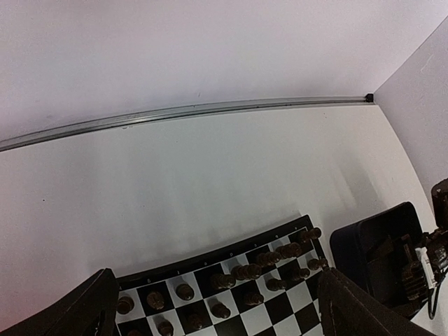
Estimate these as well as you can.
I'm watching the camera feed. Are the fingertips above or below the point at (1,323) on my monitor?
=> Above.
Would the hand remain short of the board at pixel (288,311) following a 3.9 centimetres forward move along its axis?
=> Yep.
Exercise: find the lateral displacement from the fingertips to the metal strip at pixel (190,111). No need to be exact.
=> Left 4 centimetres.
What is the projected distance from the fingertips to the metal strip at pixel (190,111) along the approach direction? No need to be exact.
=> 31 centimetres.
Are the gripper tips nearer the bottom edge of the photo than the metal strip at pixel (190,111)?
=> Yep.
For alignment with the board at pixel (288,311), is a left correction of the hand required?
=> Nope.
